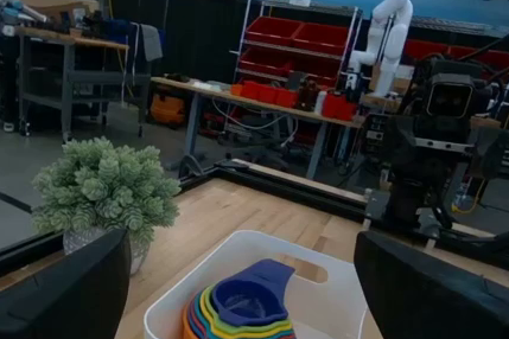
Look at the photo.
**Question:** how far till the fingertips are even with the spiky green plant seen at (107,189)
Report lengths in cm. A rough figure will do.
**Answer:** 24

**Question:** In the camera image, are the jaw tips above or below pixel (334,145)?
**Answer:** below

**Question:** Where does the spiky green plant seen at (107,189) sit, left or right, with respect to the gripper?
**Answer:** left

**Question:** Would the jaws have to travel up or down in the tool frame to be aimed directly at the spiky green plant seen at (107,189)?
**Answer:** down

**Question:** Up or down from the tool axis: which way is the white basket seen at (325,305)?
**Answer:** down

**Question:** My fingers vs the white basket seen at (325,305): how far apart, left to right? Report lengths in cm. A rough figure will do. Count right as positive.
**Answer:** +9

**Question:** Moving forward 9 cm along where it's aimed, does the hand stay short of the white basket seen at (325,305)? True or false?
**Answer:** true

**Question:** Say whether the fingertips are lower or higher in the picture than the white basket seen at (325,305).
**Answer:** higher

